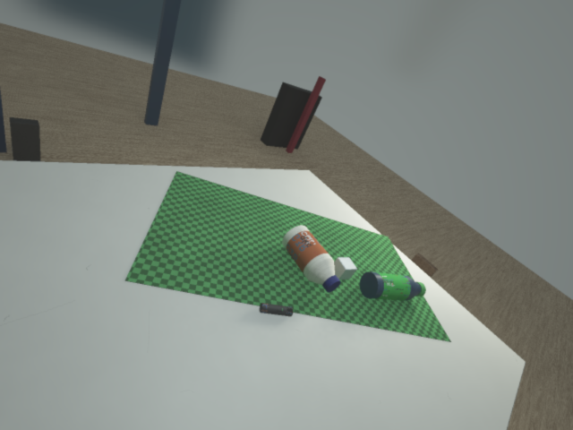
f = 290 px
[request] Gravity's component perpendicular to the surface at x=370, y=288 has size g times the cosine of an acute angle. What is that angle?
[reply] about 90°
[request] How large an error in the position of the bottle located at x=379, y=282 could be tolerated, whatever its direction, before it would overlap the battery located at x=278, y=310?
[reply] about 6.9in
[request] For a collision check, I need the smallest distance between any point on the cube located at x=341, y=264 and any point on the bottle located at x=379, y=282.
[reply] about 0.6in
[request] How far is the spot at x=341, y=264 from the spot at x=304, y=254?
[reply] about 3.6in
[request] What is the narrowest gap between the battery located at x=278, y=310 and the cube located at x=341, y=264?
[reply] about 5.9in
